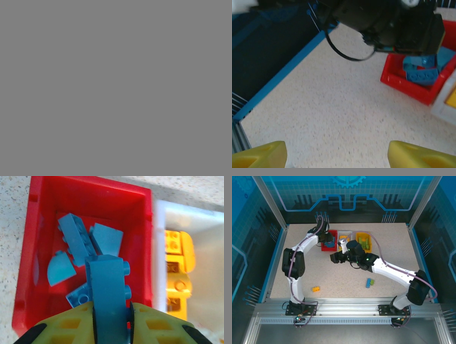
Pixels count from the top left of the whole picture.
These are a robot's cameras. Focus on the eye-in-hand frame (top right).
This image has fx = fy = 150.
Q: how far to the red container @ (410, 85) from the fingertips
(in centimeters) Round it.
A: 28
